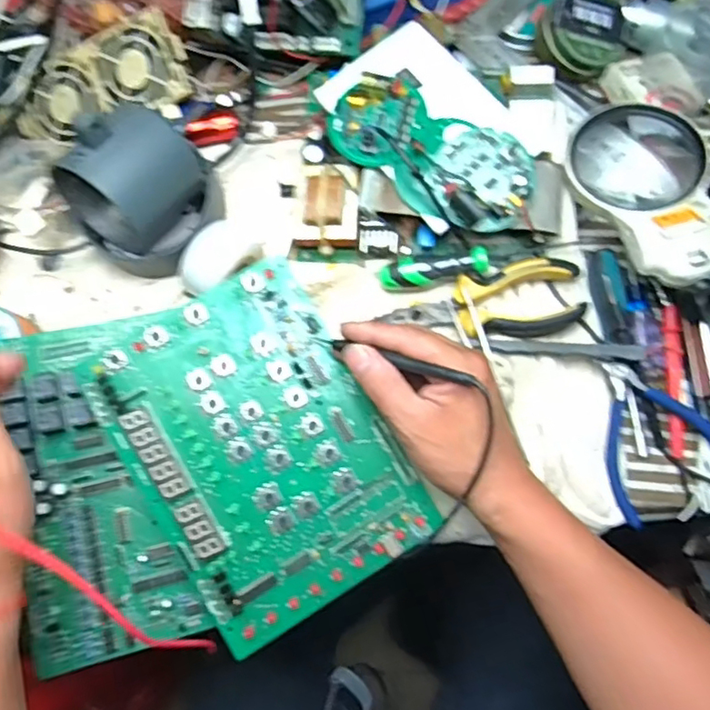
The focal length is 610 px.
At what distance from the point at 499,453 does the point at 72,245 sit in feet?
1.24

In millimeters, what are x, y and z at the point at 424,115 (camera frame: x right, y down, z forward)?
(50, -172, 441)

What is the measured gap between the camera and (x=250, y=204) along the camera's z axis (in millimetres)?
492

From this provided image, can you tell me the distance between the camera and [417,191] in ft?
1.42

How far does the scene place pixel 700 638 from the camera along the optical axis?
1.131 ft

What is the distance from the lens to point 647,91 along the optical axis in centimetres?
46.8

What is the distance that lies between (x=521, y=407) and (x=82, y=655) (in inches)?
13.18

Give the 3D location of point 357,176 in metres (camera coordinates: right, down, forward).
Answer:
(0.002, -0.130, 0.447)

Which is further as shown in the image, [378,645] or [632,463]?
[378,645]

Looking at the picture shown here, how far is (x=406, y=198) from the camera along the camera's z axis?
1.440ft

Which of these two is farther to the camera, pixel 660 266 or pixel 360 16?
pixel 360 16

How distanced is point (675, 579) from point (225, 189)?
33.40 inches

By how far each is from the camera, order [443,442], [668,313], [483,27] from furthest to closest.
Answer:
[483,27] > [668,313] > [443,442]

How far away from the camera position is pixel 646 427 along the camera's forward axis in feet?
1.42

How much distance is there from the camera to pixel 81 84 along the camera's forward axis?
1.566 feet

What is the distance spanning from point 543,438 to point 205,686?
0.38 m

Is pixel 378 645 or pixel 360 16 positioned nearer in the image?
pixel 360 16

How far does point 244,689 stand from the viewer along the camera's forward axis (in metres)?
0.55

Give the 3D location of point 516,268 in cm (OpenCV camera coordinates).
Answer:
(11.6, -6.2, 43.8)

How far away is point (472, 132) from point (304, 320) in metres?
0.18

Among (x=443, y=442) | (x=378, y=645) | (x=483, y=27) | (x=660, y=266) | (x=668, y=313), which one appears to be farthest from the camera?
(x=378, y=645)

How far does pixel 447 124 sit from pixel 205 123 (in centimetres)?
20.0

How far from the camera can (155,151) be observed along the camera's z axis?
0.42 m
